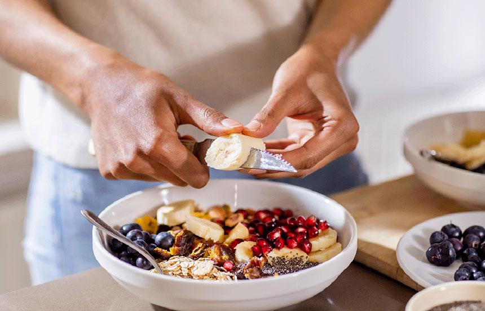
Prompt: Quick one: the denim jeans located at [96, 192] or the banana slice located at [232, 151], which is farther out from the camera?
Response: denim jeans

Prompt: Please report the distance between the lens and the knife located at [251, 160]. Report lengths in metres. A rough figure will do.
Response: 0.77

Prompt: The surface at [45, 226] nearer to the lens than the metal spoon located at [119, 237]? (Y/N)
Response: N

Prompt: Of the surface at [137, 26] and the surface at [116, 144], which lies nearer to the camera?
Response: surface at [116, 144]

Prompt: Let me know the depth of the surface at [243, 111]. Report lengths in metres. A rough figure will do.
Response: 1.02

